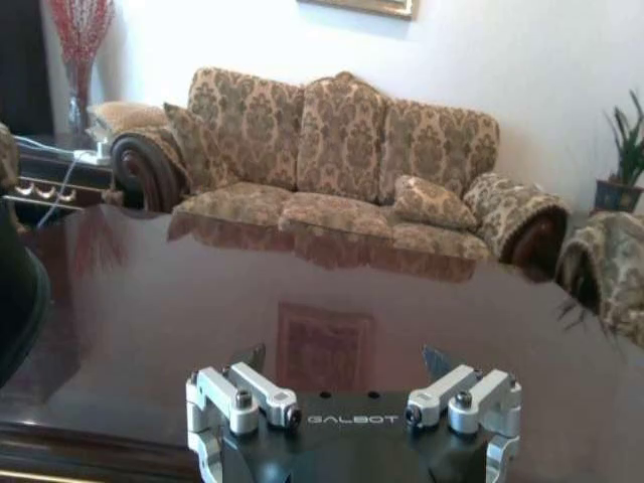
1. How far off is the surface at (338, 320) from whoever took this picture, in metres?
0.75 meters
2. What distance is the surface at (479, 206) from the camera at, in metres?
1.90 meters
3. closest to cam between the surface at (610, 282) and the surface at (99, 336)?
the surface at (99, 336)
4. I'd like the distance from the camera to the surface at (126, 240). Use metres.
0.98 meters
5. Along the viewing direction, how far away is the surface at (604, 290), in metres?
1.36 meters
6. distance camera the surface at (477, 39)
Use metres.
2.28 meters
